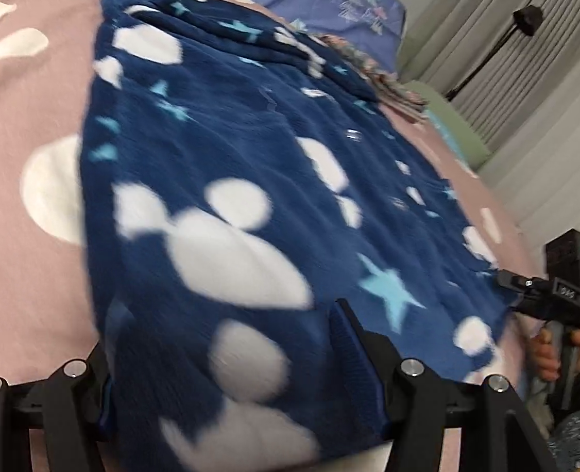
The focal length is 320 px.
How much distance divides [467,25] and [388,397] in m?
1.859

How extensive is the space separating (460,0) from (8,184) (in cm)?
201.2

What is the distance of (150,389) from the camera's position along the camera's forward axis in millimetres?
75

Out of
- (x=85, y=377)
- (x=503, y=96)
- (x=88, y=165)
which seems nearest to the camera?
(x=85, y=377)

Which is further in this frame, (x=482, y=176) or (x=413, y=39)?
(x=413, y=39)

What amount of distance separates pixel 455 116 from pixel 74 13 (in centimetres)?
146.8

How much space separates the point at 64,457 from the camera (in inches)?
1.49

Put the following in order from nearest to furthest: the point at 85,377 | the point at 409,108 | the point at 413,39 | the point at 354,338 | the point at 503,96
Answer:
the point at 85,377, the point at 354,338, the point at 409,108, the point at 503,96, the point at 413,39

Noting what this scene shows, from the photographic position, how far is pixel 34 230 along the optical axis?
100mm

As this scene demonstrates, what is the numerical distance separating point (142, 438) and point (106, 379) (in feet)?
0.064

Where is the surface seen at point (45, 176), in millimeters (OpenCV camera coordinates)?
(-115, -28, 115)

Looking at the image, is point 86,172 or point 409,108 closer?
point 86,172

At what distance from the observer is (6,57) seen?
0.448 feet

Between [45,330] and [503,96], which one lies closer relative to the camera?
[45,330]

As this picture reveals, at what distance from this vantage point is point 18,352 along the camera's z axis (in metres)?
0.072

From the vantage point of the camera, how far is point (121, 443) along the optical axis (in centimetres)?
6.3

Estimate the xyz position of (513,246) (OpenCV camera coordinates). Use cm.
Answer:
(45.2, 2.5, 51.6)

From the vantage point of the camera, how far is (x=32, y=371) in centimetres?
7.2

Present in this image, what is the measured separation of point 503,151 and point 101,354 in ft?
5.033

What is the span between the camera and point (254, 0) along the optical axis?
0.906 m

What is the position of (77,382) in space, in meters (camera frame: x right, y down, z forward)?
(-0.052, 0.038, 0.061)

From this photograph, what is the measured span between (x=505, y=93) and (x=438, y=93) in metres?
0.363

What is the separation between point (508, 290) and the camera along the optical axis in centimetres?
29.2
